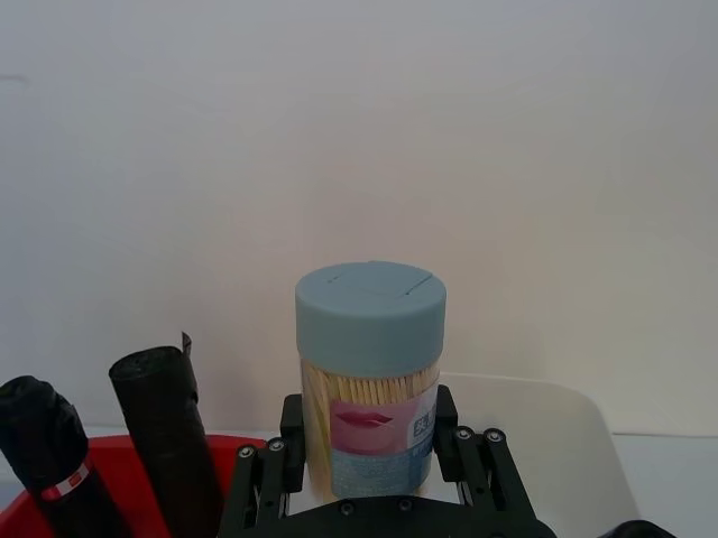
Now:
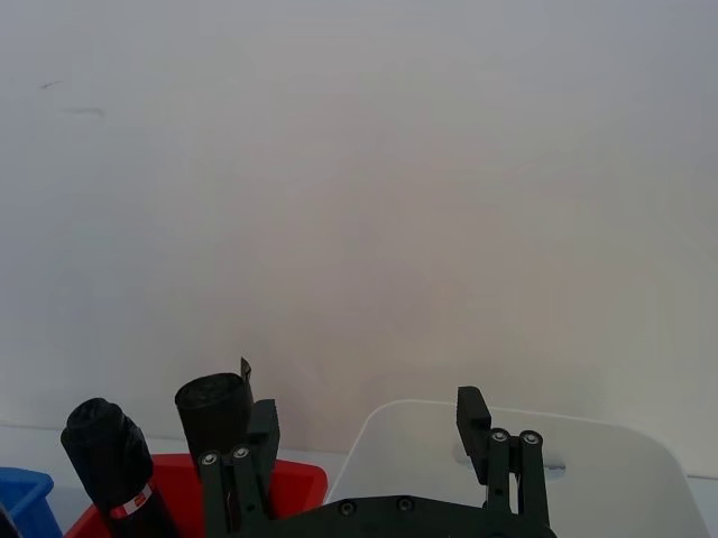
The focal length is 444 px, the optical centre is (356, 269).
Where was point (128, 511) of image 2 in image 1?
[62, 492]
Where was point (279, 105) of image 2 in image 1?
[216, 74]
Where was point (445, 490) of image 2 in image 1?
hidden
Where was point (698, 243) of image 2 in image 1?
[620, 209]
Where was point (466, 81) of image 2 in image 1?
[400, 50]
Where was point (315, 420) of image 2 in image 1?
[265, 399]
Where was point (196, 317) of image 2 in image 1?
[138, 297]
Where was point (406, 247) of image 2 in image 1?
[348, 218]
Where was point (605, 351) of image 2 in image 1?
[540, 316]
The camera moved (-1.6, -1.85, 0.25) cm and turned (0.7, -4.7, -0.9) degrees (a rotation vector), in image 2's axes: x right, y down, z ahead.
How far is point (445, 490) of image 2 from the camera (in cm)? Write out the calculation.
Same point in image 1: hidden, so can't triangulate
Depth ≈ 34.5 cm
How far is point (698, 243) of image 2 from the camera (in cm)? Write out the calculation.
Same point in image 1: (620, 209)
Lens distortion: small
Without the rotation = (620, 209) rotated by (-0.7, 4.7, 0.9) degrees = (672, 216)
Parallax in y = 216 - 243 = -27 px
Pixels from centre = 216 - 269 = -53 px
Depth = (focal length * move down - pixels from centre * move ahead) / parallax = (444 * (-1.85) - (-53) * 0.25) / (-27) = (-821.4 - (-13.25)) / (-27) = -808.15 / (-27) = 29.9 cm
